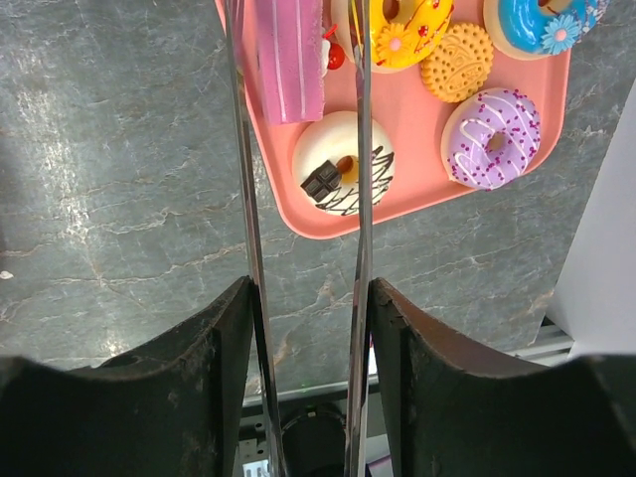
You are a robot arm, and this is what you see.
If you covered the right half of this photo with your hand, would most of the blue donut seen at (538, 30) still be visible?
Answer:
no
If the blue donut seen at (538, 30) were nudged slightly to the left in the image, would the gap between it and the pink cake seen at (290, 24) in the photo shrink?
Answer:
yes
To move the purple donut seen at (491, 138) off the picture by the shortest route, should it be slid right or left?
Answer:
right
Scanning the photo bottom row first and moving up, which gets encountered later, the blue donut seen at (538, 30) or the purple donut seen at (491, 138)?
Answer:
the blue donut
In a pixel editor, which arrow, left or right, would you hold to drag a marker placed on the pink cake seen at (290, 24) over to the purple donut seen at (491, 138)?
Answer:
right
